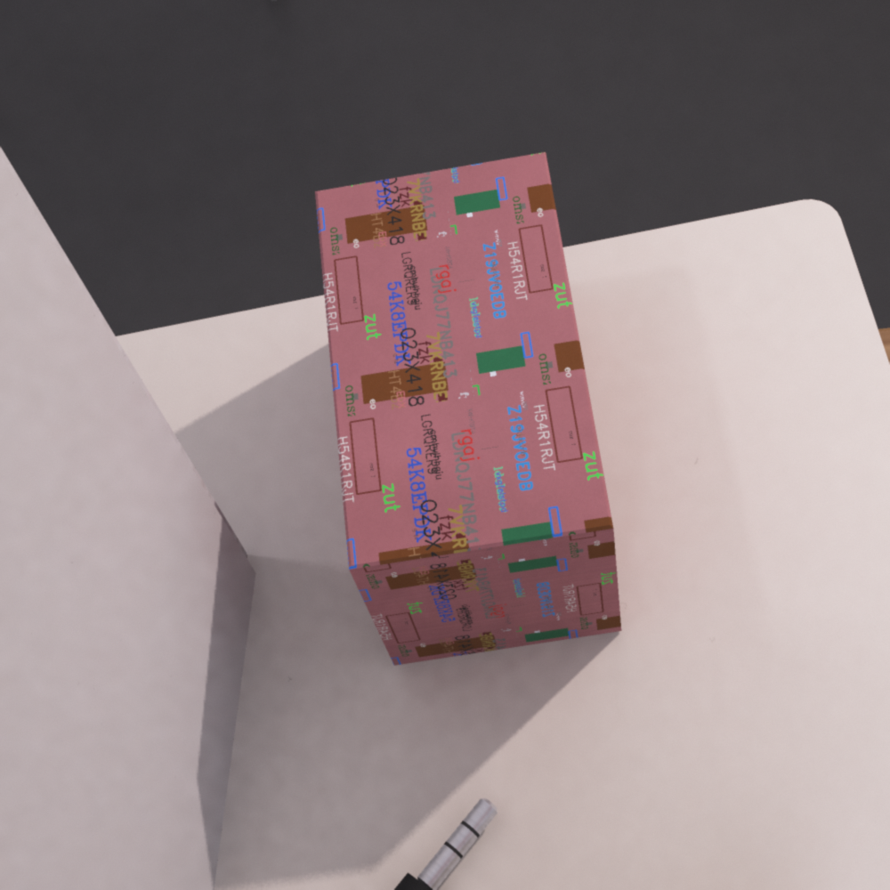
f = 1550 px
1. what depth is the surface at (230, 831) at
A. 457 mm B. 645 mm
A
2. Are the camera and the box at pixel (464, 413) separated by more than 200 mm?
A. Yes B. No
A
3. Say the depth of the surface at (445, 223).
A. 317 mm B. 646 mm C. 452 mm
C
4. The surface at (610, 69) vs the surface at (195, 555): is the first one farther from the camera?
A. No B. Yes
B
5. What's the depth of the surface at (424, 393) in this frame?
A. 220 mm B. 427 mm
B
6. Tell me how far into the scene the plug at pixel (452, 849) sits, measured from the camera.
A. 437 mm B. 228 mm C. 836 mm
A
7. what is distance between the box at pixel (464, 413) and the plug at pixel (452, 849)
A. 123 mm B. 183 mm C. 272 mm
A
